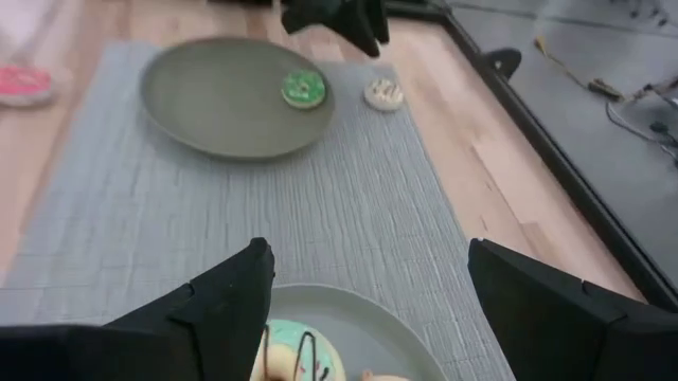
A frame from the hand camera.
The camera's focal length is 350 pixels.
### How far does the small green donut seen at x=304, y=87 sit to either side of the jaws?
left 52 millimeters

### distance from camera to the small green donut seen at x=304, y=87?
387 millimeters

